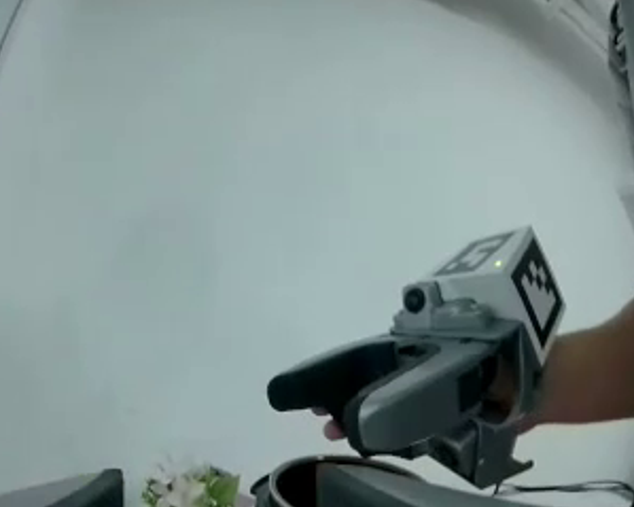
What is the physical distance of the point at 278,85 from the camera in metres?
0.964

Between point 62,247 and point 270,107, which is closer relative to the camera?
point 62,247

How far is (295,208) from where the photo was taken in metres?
0.878

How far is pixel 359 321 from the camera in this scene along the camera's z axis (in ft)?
2.848

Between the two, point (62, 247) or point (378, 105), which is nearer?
point (62, 247)

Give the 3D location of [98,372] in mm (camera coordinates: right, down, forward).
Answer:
(-503, 272, 594)

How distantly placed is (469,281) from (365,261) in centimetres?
70.9

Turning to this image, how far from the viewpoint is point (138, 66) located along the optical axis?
32.41 inches

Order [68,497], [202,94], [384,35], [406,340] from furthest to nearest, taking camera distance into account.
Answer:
[384,35], [202,94], [406,340], [68,497]

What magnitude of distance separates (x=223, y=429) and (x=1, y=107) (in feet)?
3.000

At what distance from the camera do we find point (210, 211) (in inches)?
31.29

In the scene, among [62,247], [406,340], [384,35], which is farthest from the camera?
[384,35]

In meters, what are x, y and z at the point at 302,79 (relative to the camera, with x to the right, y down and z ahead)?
(-0.024, -0.550, 1.000)

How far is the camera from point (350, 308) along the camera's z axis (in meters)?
0.868

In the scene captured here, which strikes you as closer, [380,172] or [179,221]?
[179,221]

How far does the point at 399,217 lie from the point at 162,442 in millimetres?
899

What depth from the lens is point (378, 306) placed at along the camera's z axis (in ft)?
2.948

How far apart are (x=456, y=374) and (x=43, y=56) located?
1.063 meters

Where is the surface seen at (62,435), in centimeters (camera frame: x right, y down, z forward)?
(-59.3, 43.4, 52.1)

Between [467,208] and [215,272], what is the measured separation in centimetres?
85.3

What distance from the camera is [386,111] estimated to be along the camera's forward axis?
3.549ft

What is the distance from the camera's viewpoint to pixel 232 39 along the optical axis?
958mm

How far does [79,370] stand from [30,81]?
29.45 inches
